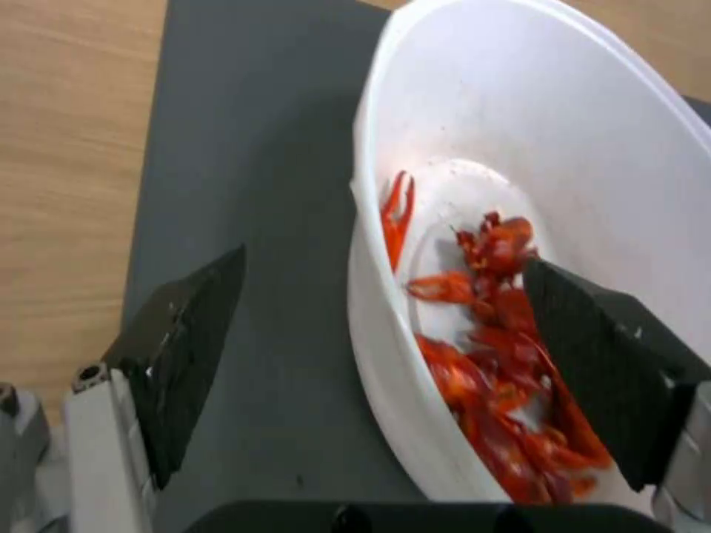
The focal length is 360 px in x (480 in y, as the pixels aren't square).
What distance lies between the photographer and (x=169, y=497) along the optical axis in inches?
6.34

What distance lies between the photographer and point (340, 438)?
0.640ft

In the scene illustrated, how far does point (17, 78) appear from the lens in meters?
0.210

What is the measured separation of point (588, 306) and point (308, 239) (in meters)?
0.164

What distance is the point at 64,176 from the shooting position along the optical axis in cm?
19.9

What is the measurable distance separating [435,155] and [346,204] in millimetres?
67

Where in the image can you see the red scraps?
(503, 348)

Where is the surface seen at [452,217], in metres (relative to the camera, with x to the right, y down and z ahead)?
(0.066, -0.026, 0.240)

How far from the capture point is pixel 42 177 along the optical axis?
19.6 cm

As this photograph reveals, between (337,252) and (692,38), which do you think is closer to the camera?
(337,252)

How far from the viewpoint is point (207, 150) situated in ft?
0.753

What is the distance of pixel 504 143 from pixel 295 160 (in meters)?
0.149

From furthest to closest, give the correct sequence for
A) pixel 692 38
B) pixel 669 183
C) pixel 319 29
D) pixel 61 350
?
1. pixel 692 38
2. pixel 319 29
3. pixel 669 183
4. pixel 61 350

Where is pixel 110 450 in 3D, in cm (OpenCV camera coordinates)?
(-4.3, 2.4, 6.2)

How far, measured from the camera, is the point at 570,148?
0.246m

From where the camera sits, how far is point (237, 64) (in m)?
0.263

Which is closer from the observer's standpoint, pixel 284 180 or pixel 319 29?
pixel 284 180

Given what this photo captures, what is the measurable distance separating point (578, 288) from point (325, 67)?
0.799ft
